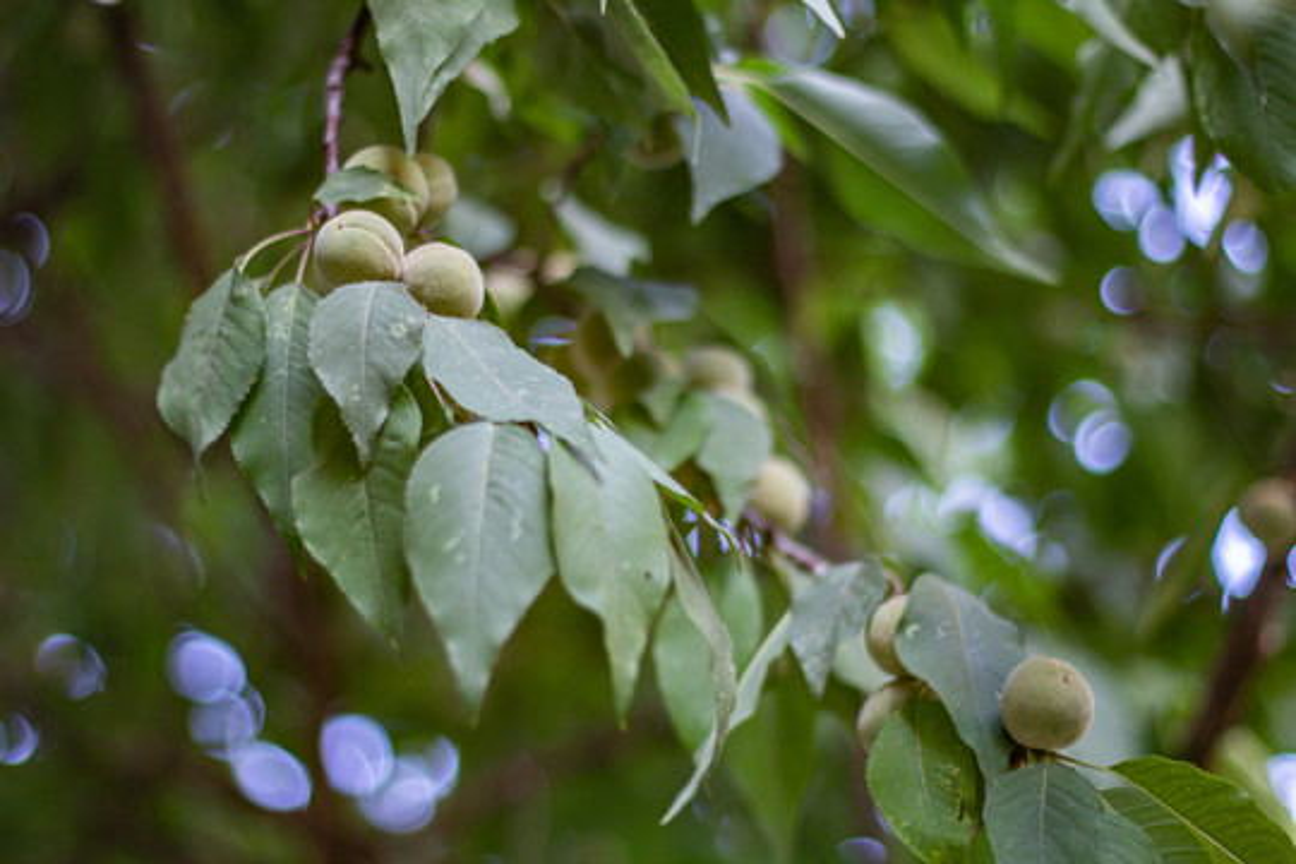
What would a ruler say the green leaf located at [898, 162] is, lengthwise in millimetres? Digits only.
114
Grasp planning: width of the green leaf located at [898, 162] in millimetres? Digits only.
37
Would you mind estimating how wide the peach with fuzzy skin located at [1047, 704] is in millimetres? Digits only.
22
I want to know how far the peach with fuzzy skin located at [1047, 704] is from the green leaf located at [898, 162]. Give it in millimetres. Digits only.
208
